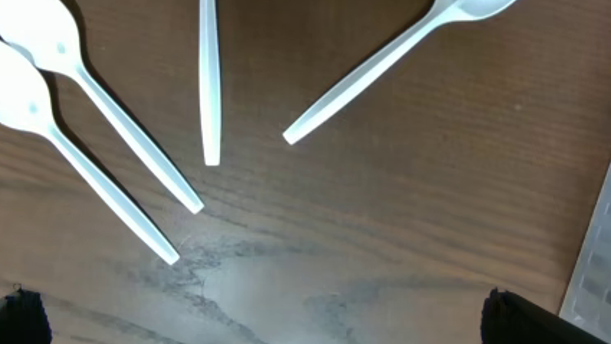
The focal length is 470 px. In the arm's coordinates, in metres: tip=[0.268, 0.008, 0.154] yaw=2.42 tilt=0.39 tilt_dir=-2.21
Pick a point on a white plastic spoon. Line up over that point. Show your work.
White plastic spoon: pixel (32, 19)
Where the gripper would land: (266, 192)
Error right in the image ≈ -0.127 m
Error up in the image ≈ 0.092 m
Image right, in the arm's axes = (cos(yaw), sin(yaw)) = (cos(2.42), sin(2.42)) = (-0.751, 0.661)
Image up, in the arm's axes = (-sin(yaw), cos(yaw)) = (-0.661, -0.751)
Move = error right * image right + error up * image up = -0.127 * (-0.751, 0.661) + 0.092 * (-0.661, -0.751) = (0.035, -0.153) m
Target = tip + move = (0.268, 0.008) + (0.035, -0.153) = (0.303, -0.145) m
Length of the move = sqrt(0.035^2 + (-0.153)^2) = 0.157 m
Lined up before moving (within 0.02 m)? 0.157 >= 0.02, so no
